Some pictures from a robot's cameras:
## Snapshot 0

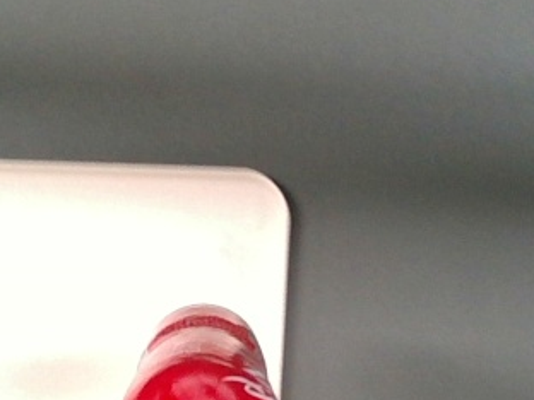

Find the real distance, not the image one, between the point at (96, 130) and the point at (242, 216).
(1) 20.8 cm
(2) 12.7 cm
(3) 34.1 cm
2
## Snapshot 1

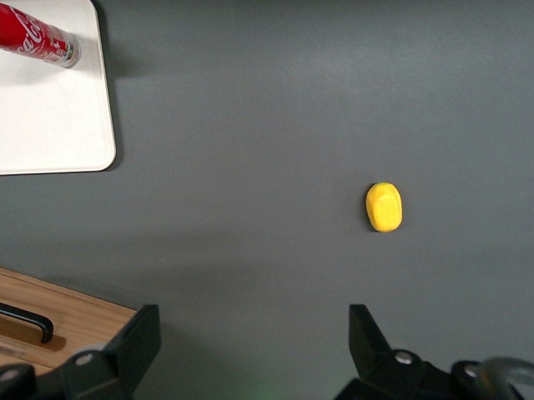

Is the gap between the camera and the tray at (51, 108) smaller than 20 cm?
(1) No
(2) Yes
1
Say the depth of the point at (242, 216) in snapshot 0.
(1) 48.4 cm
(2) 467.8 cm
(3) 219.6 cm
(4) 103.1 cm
1
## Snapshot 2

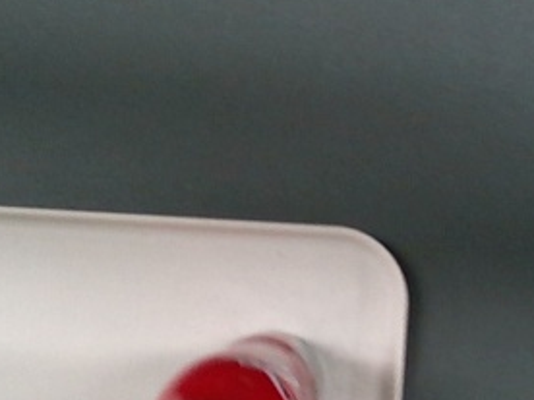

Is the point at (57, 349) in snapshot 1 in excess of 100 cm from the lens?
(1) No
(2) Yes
1
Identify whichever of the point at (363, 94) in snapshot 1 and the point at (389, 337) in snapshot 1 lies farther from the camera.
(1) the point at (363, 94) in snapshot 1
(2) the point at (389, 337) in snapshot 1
2
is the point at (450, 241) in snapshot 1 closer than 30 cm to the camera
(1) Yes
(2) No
2
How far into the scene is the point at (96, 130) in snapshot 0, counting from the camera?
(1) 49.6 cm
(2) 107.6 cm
1
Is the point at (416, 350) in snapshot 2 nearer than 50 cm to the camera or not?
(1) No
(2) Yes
2
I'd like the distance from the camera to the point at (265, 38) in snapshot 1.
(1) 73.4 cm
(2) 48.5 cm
2
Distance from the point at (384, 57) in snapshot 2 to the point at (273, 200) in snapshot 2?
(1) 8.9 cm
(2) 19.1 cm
1
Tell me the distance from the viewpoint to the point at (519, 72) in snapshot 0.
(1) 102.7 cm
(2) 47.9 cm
2
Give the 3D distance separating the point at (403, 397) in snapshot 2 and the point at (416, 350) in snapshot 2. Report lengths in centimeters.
2.3 cm
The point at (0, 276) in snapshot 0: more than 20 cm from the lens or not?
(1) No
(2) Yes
2
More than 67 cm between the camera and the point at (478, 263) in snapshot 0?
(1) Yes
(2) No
2
